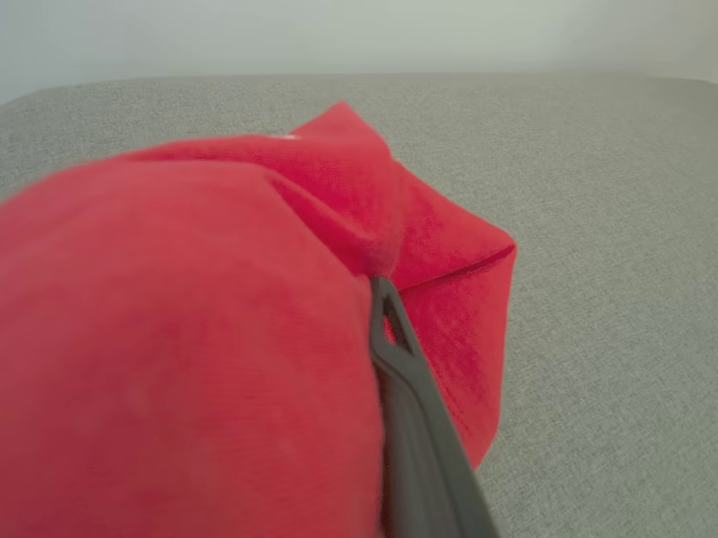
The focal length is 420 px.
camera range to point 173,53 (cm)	39.9
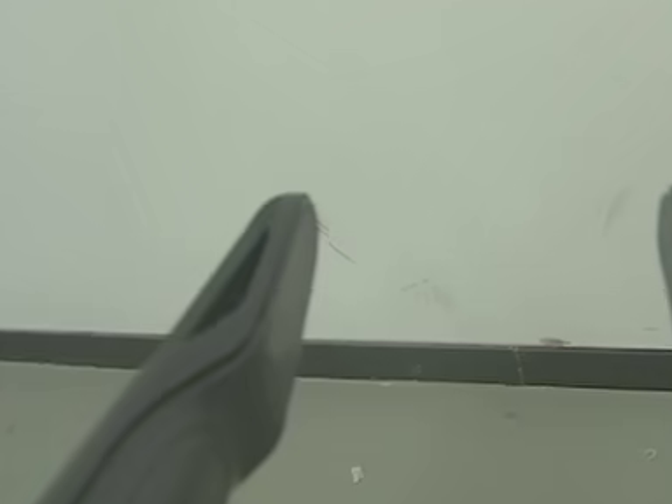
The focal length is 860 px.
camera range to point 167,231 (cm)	80.9
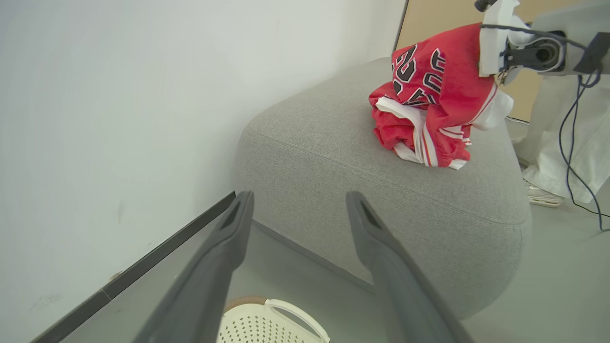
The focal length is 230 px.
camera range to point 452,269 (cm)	32.7
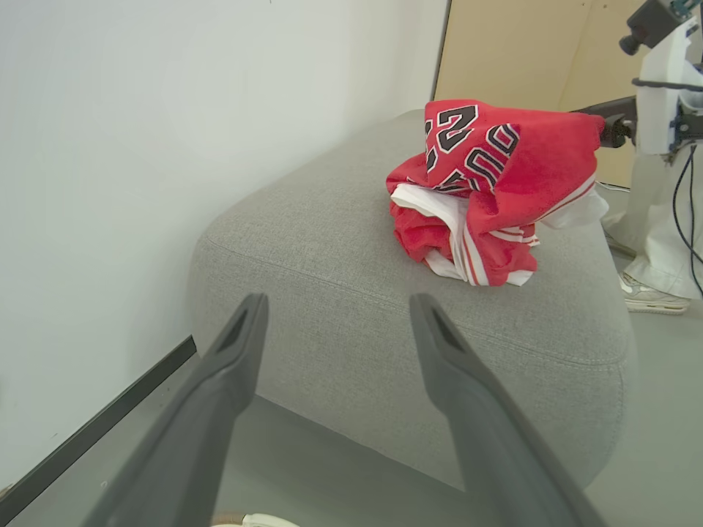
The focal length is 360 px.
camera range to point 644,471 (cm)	54.7
